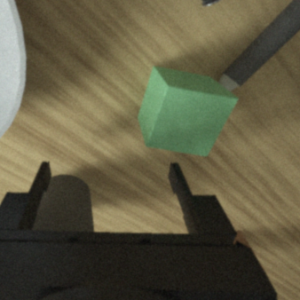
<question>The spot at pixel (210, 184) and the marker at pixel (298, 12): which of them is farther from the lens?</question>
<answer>The spot at pixel (210, 184).</answer>
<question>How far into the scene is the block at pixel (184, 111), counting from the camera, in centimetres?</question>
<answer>Around 13.6 cm.</answer>
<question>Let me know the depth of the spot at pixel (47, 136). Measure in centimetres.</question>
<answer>Around 17.6 cm.</answer>
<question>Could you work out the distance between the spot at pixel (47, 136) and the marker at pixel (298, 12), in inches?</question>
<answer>Around 7.5 in.</answer>
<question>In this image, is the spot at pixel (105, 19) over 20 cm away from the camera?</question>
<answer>No.</answer>
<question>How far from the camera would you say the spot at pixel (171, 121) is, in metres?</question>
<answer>Around 0.139 m.</answer>
